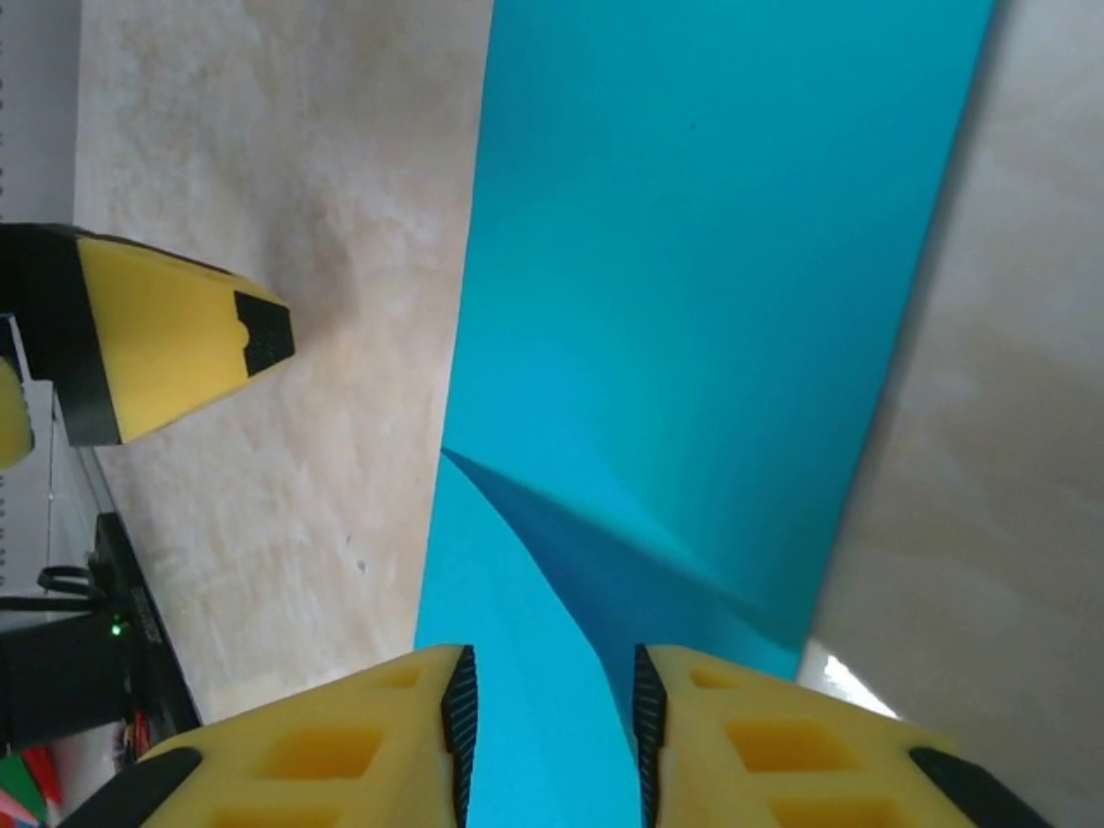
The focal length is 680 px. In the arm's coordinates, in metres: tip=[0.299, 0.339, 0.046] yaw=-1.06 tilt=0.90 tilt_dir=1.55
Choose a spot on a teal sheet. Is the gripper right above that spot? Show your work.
Teal sheet: pixel (708, 173)
Going straight down, the gripper lands at: (701, 620)
Error right in the picture ~ 0.002 m
Error up in the picture ~ 0.075 m
Picture right, in the arm's axes = (cos(yaw), sin(yaw)) = (cos(-1.06), sin(-1.06)) = (0.489, -0.872)
Picture up, in the arm's axes = (-sin(yaw), cos(yaw)) = (0.872, 0.489)
Move = error right * picture right + error up * picture up = 0.002 * (0.489, -0.872) + 0.075 * (0.872, 0.489) = (0.066, 0.035) m
Target = tip + move = (0.299, 0.339) + (0.066, 0.035) = (0.365, 0.374) m
Distance to move = sqrt(0.066**2 + 0.035**2) = 0.075 m
Lined up (within 0.02 m)? 0.075 >= 0.02, so no
